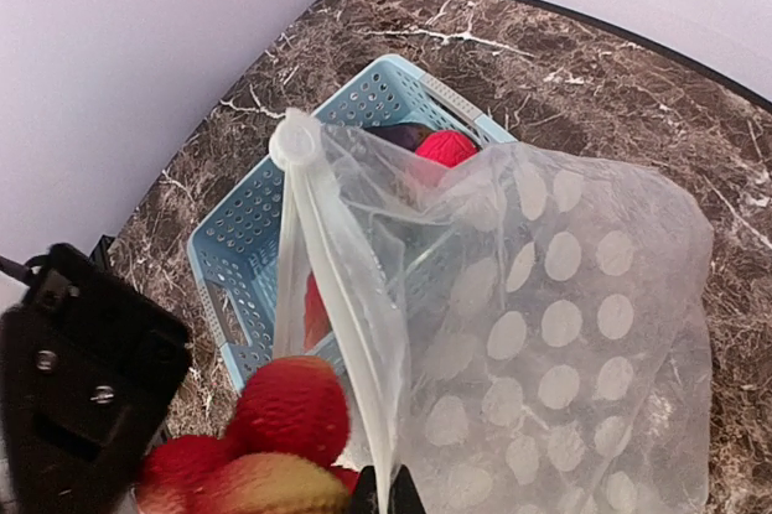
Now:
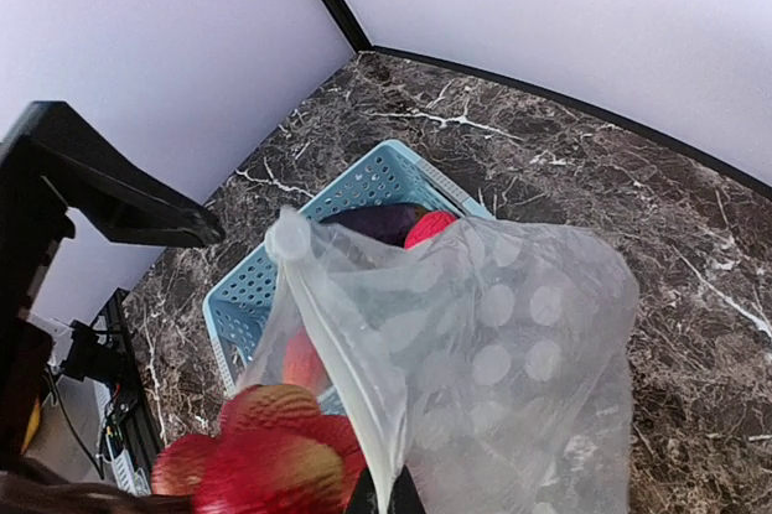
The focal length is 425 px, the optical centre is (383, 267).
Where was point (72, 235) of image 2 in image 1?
moved
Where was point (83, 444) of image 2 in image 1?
hidden
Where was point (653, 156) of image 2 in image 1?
[679, 79]
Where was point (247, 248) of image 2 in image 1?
[234, 181]
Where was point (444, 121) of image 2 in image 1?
[446, 38]
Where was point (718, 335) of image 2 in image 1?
[753, 276]
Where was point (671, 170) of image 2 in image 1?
[698, 95]
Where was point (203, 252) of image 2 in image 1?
[189, 189]
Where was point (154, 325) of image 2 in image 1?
[140, 271]
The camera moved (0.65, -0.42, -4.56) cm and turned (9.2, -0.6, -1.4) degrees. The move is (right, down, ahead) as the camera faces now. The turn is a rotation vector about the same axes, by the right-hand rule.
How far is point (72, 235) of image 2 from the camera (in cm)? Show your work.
Match in image 1: it moved, so can't triangulate
Estimated depth: about 15.2 cm
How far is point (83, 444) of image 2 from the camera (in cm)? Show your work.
Match in image 1: hidden, so can't triangulate
Estimated depth: about 58.9 cm
